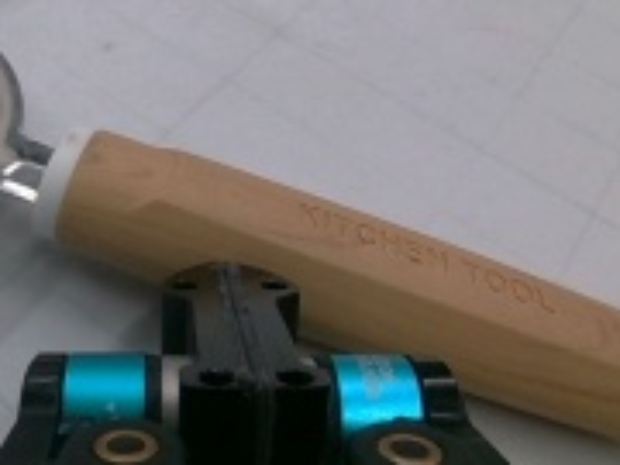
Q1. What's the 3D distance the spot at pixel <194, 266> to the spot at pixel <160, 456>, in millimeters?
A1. 41 millimeters.

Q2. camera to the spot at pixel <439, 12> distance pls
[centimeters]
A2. 18.2 centimeters.

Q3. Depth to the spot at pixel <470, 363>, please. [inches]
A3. 4.0 inches.

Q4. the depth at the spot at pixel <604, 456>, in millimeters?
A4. 122 millimeters.

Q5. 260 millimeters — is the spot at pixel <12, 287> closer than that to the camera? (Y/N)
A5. Y.

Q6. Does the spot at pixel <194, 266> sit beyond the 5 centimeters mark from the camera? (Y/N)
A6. Y.

